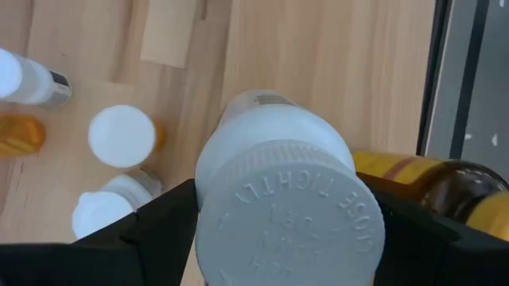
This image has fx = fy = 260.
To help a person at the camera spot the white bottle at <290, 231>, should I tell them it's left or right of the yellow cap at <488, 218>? left
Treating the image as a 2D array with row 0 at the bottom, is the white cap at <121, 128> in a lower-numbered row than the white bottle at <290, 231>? no
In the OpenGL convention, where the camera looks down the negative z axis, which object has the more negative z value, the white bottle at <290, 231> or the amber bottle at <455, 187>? the amber bottle
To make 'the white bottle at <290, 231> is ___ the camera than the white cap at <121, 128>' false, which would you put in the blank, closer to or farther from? farther from
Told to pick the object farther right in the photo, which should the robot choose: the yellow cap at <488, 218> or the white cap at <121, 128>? the yellow cap
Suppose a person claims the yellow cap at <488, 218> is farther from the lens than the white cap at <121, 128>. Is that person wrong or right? wrong
